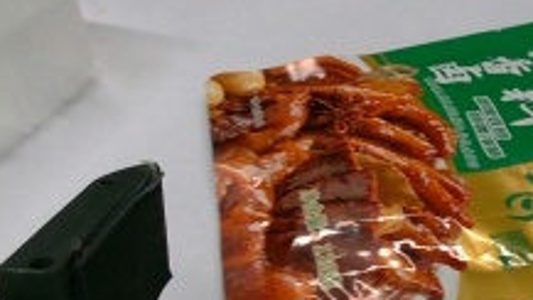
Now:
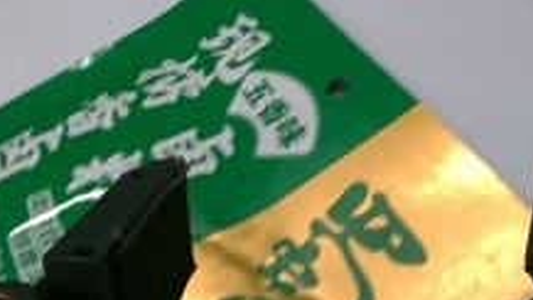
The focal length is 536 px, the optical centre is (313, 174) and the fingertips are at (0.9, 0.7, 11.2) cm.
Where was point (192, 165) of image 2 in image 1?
out of view
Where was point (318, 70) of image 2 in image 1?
out of view
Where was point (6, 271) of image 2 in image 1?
[468, 131]
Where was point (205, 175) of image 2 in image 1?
out of view
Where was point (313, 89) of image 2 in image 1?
out of view
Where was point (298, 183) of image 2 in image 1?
out of view
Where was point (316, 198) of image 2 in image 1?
out of view
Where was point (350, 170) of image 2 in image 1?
out of view
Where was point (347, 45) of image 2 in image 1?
out of view
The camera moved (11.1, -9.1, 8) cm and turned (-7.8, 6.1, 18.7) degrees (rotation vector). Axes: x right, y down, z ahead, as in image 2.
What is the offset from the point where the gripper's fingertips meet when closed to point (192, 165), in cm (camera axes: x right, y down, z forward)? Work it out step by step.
Match in image 1: out of view, so can't triangulate
Depth ≈ 15.9 cm
Right of the camera = (x − centre x) × depth / focal length = (192 − 313) × 15.9 / 536 = -3.6 cm
Down from the camera = (y − centre y) × depth / focal length = (165 − 174) × 15.9 / 536 = -0.3 cm
From the fingertips = (right, down, depth) − fingertips = (-3.6, -0.3, 15.9) − (0.9, 0.7, 11.2) = (-4.5, -1.0, 4.7) cm
Is that point where the fingertips would close? no
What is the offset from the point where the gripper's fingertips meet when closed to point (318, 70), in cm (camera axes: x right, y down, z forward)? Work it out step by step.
Match in image 1: out of view, so can't triangulate
Depth ≈ 16.8 cm
Right of the camera = (x − centre x) × depth / focal length = (318 − 313) × 16.8 / 536 = 0.2 cm
Down from the camera = (y − centre y) × depth / focal length = (70 − 174) × 16.8 / 536 = -3.3 cm
From the fingertips = (right, down, depth) − fingertips = (0.2, -3.3, 16.8) − (0.9, 0.7, 11.2) = (-0.7, -4.0, 5.6) cm
Is that point where the fingertips would close? no
